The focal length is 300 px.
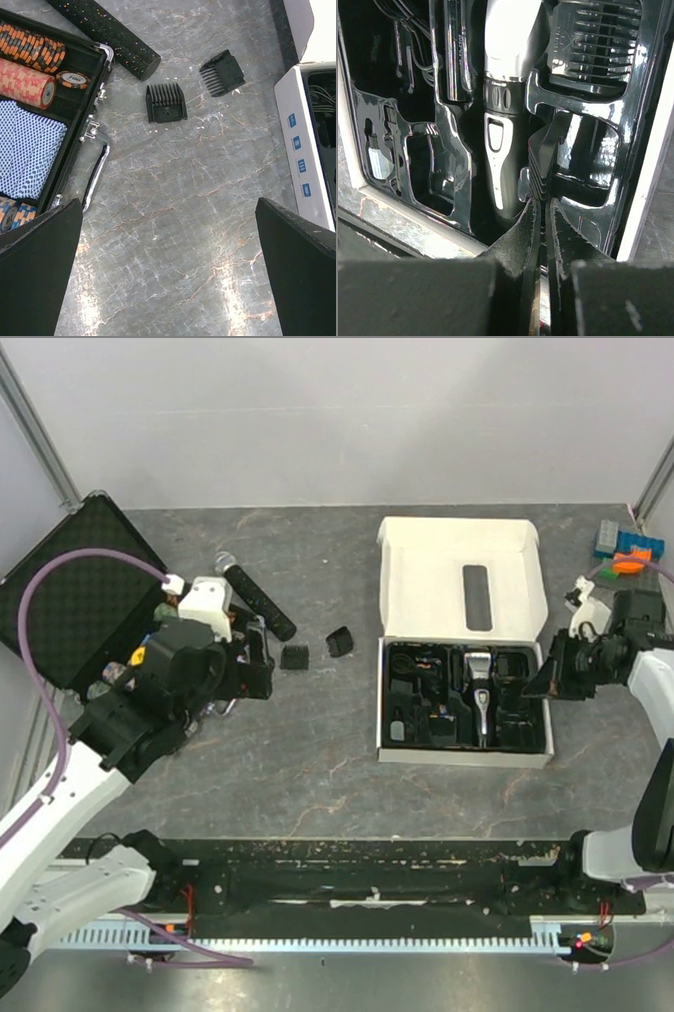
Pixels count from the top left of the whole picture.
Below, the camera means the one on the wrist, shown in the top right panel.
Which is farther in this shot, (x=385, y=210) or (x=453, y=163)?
(x=385, y=210)

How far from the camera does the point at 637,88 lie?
133 mm

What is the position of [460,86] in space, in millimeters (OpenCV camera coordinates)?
(-30, -55, 211)

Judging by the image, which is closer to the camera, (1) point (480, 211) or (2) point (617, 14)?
(2) point (617, 14)

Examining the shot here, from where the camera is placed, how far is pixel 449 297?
0.032 meters

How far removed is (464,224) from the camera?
25.1 cm

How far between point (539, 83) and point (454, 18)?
0.072 m

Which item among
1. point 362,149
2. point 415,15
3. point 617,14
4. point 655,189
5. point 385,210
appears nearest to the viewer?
point 617,14

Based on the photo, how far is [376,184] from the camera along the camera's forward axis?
1.027 ft

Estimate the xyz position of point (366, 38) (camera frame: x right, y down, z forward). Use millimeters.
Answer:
(-117, -110, 273)

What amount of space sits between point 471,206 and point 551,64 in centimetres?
12.6

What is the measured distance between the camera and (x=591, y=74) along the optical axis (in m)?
0.149

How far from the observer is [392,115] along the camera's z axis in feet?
0.866

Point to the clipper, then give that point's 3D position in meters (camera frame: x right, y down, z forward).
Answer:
[504, 105], at (0.000, -0.039, 0.190)

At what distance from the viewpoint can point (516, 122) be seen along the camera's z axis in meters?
0.191

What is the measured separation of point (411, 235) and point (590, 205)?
311 mm

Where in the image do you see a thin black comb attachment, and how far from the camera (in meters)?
[539,164], 0.144 meters

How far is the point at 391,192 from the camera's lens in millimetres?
301

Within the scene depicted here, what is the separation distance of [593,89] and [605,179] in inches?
1.94
